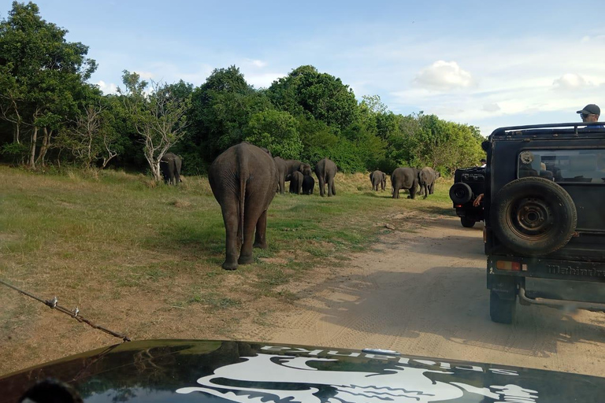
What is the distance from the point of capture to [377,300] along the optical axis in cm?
758

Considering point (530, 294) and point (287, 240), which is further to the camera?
point (287, 240)

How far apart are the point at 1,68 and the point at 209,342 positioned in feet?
84.0

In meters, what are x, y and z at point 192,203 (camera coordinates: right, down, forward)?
(-3.61, 0.06, 17.31)

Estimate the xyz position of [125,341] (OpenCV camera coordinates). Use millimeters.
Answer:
(-965, 767, 2873)

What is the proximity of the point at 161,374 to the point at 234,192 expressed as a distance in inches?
271

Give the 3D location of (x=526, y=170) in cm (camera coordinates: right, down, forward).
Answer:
(262, -36, 616)

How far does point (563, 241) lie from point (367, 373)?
3995 mm

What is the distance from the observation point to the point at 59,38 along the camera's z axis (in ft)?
86.9

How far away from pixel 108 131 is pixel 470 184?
2143 centimetres

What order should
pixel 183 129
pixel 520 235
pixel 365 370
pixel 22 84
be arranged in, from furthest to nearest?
pixel 183 129 > pixel 22 84 > pixel 520 235 > pixel 365 370

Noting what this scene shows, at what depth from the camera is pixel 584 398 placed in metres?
1.96

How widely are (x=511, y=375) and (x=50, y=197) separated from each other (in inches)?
581

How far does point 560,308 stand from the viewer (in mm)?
5891

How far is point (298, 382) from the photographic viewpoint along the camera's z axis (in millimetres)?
1979

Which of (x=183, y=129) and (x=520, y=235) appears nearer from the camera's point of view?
(x=520, y=235)

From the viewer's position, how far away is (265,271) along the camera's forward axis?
8.90 metres

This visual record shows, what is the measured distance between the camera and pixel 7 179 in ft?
61.2

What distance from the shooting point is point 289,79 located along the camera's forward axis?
50500mm

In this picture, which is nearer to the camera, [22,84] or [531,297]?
[531,297]

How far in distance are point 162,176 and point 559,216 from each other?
25.5 meters

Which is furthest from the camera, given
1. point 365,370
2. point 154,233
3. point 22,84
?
point 22,84

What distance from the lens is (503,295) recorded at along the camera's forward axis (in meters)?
6.11
